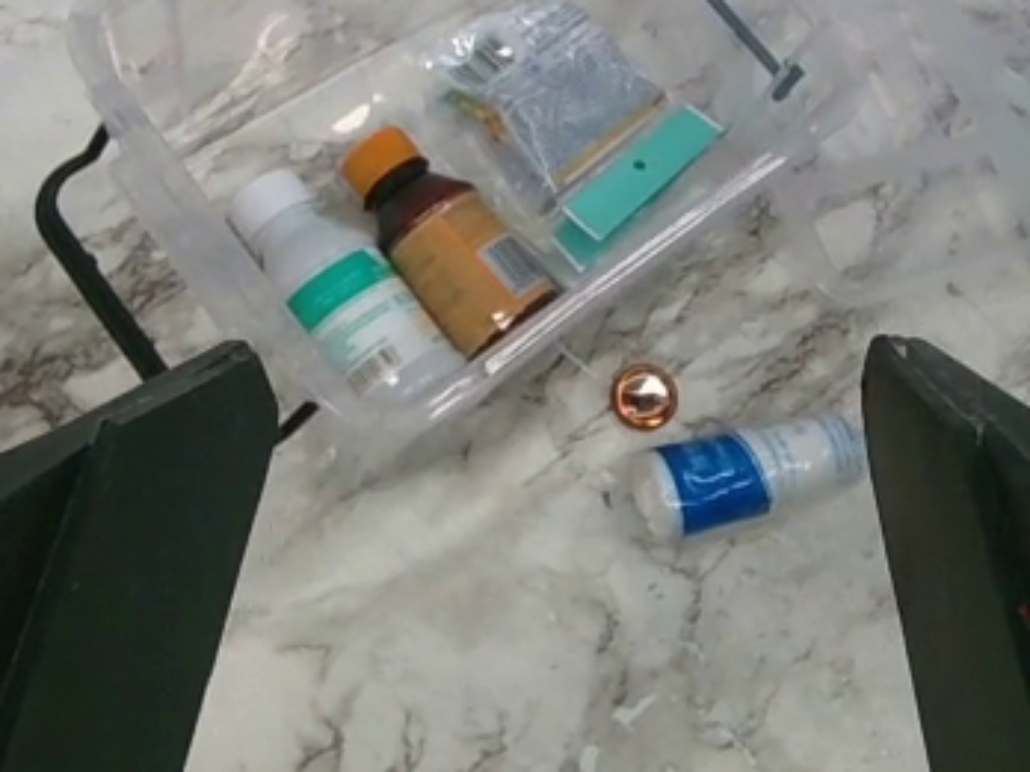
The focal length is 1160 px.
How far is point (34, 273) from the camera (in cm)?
41.9
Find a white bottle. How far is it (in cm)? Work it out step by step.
Pixel: (732, 477)
Opposite edges: (740, 431), (760, 517)
Span in the image = √((760 - 740)² + (517 - 431)²) = 88 px
Real span ≈ 3.2 cm
Depth = focal length × real span / span in the image = 1160 × 3.2 / 88 = 42.2 cm
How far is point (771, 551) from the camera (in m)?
0.45
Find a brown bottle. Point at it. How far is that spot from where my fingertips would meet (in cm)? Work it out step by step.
Where the fingertips would meet: at (564, 364), depth ≈ 14.9 cm
Brown bottle: at (475, 276), depth ≈ 41.3 cm
Ahead = object depth - fingertip depth = 41.3 - 14.9 = 26.4 cm
Right of the fingertips ≈ -4.5 cm
Down from the fingertips ≈ 0.2 cm
Distance = √(ahead² + right² + down²) = √(26.4² + (-4.5)² + 0.2²) = 26.8 cm
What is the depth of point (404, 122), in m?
0.48
